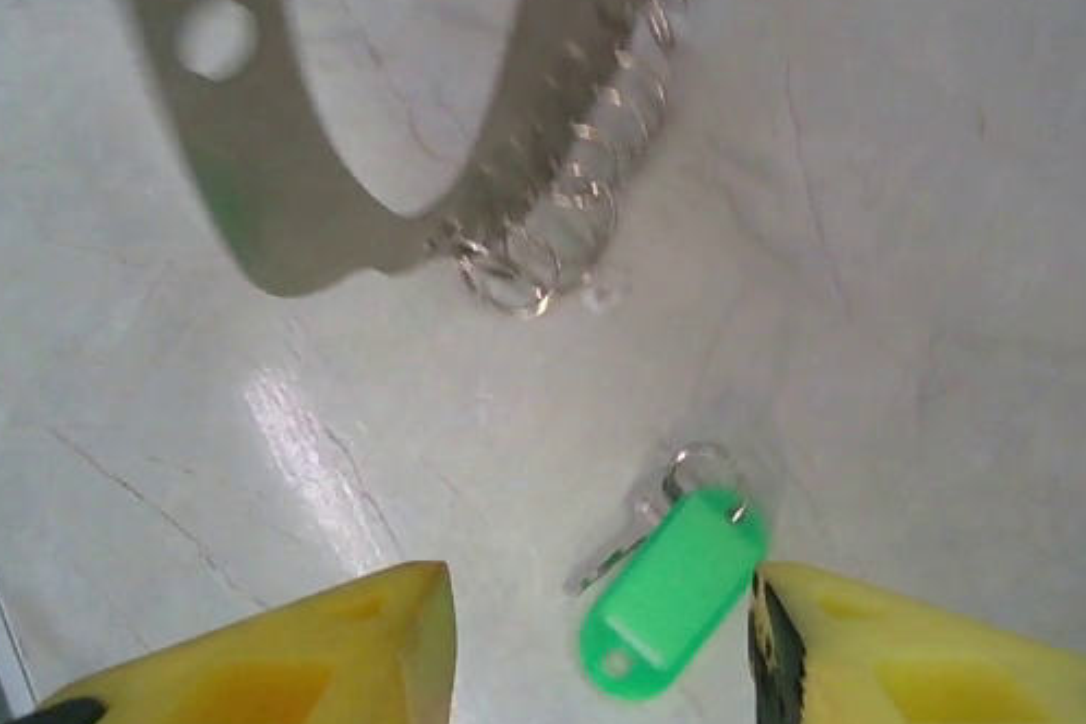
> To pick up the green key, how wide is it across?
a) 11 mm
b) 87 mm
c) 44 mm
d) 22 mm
d
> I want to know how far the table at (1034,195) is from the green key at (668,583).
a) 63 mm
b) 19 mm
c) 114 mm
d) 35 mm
c
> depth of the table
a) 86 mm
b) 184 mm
b
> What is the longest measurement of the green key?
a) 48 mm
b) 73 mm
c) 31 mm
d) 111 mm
a
